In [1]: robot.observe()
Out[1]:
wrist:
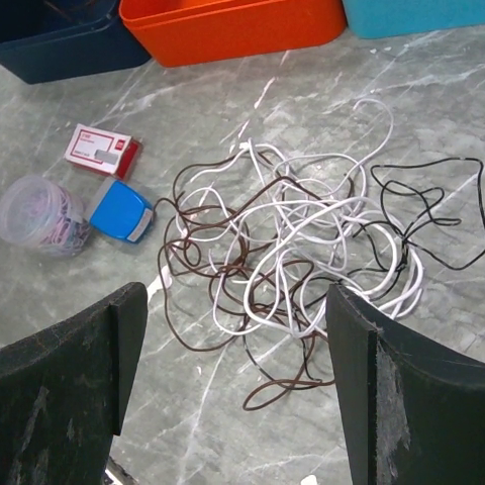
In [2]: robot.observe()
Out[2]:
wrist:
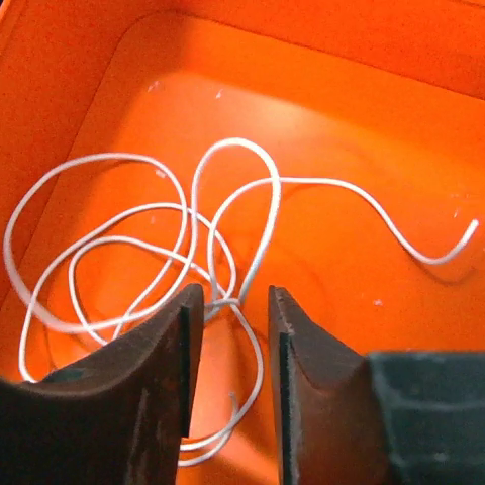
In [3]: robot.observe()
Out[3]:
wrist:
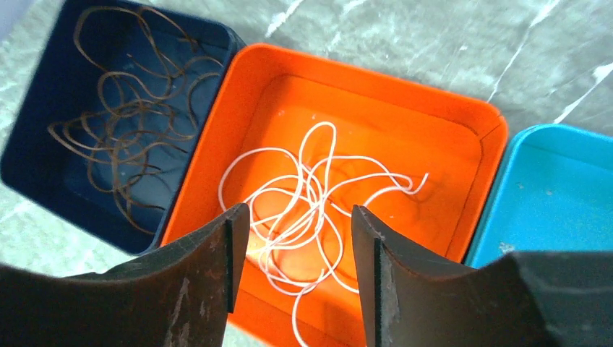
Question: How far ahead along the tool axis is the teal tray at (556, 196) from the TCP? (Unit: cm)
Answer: 4.2

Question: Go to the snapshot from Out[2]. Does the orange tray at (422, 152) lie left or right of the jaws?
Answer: right

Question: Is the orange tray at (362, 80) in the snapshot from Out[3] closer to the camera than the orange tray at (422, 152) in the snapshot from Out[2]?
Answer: no

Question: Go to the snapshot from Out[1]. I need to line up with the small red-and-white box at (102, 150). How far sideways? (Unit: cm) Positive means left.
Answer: +12.9

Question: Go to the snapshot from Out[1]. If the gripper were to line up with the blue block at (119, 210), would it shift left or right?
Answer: left

